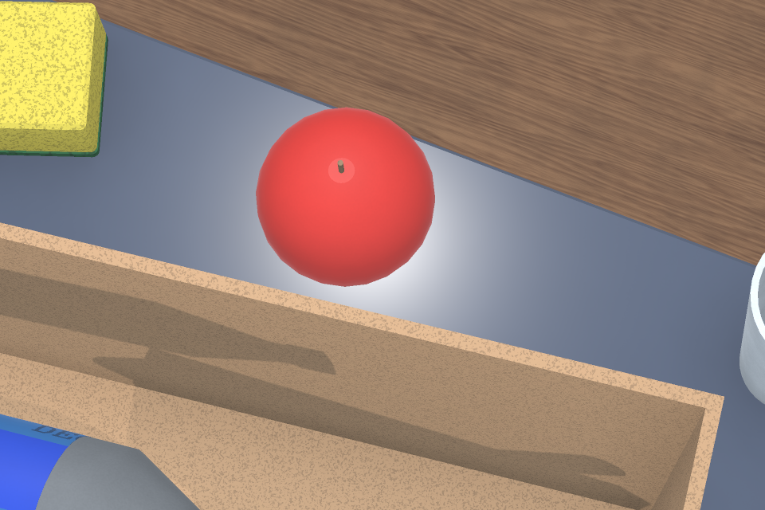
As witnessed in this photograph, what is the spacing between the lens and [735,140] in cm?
197.1

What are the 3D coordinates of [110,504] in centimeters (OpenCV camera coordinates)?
(-9.5, 8.8, 73.6)

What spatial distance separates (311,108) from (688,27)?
1064mm

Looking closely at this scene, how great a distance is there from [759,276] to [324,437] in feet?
0.713

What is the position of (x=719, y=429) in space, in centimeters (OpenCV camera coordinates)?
(15.3, 7.9, 95.3)

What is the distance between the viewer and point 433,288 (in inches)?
38.43

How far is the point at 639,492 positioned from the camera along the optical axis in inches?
35.45

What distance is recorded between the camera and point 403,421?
34.84 inches

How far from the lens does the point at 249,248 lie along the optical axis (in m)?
0.984

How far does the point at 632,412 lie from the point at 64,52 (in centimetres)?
34.9

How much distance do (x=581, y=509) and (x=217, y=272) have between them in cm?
20.1

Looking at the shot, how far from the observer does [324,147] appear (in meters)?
0.920

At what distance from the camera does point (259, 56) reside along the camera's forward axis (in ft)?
6.597

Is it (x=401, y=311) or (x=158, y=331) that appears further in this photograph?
(x=401, y=311)

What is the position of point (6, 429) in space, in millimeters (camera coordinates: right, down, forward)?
(-136, 63, 760)

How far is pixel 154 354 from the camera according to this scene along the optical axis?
884mm

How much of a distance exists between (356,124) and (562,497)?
0.191 meters

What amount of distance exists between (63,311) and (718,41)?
4.121 feet

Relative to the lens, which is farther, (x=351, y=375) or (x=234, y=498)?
(x=234, y=498)

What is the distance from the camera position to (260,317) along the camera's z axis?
2.536 feet

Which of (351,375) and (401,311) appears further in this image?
(401,311)
